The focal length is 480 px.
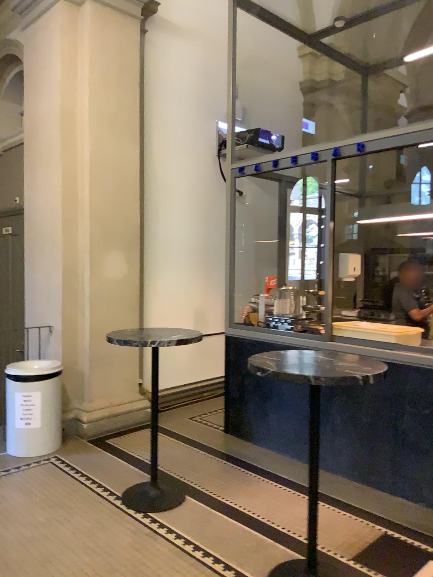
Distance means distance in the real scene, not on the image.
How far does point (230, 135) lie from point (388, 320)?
7.24 feet

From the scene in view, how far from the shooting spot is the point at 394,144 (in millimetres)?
3301

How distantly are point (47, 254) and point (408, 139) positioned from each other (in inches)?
128

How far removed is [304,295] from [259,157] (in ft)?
4.29

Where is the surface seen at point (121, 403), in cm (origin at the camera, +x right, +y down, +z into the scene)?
(-91, 118, 464)

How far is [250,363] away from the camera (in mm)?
2295

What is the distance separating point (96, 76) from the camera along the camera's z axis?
14.6ft

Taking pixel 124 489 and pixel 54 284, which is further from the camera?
pixel 54 284

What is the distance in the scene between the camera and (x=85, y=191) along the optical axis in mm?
4363

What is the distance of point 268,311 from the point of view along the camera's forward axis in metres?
4.53

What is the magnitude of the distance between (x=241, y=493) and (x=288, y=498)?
322 mm

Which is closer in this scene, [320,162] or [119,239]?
[320,162]

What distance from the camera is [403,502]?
318 cm

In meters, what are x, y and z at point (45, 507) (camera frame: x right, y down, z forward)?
(-1.10, 1.45, 3.09)

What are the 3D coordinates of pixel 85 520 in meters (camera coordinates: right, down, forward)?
(-0.79, 1.46, 2.93)

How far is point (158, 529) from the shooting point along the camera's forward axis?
2.84 m

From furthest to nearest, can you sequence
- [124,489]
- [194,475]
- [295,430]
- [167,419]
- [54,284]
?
[167,419] → [54,284] → [295,430] → [194,475] → [124,489]

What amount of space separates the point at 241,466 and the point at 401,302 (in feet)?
6.99

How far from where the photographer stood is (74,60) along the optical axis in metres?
4.46

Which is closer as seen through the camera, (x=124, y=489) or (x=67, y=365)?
(x=124, y=489)

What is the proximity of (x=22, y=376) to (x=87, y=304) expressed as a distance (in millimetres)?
855

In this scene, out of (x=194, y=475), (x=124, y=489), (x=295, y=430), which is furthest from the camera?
(x=295, y=430)

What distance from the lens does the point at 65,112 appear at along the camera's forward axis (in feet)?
14.7
